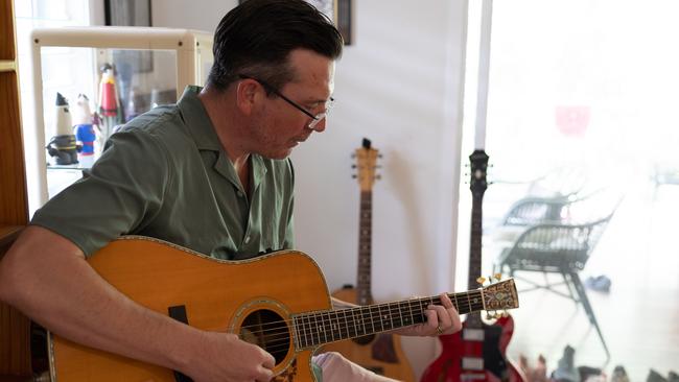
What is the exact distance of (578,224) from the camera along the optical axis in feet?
9.41

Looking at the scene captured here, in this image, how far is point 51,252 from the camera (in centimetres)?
118

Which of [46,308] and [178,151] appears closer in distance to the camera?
[46,308]

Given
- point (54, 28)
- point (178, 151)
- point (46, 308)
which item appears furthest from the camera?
point (54, 28)

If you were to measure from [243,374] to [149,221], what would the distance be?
33cm

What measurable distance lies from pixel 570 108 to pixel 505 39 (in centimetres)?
37

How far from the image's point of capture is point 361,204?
277 cm

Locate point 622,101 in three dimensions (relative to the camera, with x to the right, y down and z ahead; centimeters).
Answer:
(106, -34, 276)

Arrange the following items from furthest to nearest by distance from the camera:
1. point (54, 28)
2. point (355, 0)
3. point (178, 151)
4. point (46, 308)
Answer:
point (355, 0) > point (54, 28) > point (178, 151) > point (46, 308)

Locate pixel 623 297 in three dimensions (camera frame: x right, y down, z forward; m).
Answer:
(1.12, 0.42, 2.90)

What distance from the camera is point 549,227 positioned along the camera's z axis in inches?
113

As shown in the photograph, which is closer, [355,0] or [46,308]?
[46,308]

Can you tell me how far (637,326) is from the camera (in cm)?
290

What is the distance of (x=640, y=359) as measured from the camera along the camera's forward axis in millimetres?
2916

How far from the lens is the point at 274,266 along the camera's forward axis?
1475 mm

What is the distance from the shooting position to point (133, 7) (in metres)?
2.74

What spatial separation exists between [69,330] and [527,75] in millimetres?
2096

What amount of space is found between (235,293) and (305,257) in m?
0.18

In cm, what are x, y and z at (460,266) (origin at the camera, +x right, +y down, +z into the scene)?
(48, 30, 291)

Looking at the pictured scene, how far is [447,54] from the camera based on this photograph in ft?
8.91

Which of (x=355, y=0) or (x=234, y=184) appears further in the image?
(x=355, y=0)

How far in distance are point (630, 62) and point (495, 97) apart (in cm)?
50

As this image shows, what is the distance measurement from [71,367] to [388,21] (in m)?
1.89
